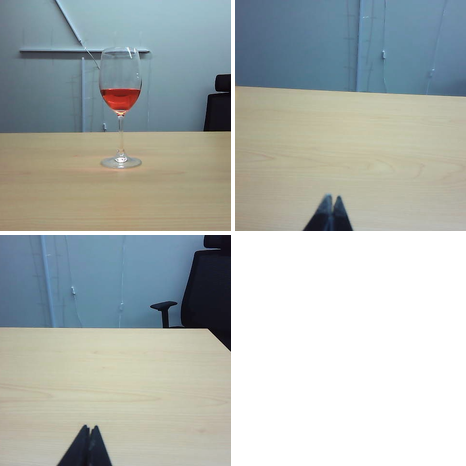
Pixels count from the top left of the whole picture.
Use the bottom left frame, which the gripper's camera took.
Q: Report the depth value at point (195, 323). Measure in feet.
A: From where the picture was taken, point (195, 323) is about 5.5 ft away.
Q: Report the depth value at the black office chair at (222, 288). Measure in feet.
A: From where the picture was taken, the black office chair at (222, 288) is about 5.1 ft away.
Q: Report the depth value at point (138, 265). Measure in feet.
A: From where the picture was taken, point (138, 265) is about 6.0 ft away.
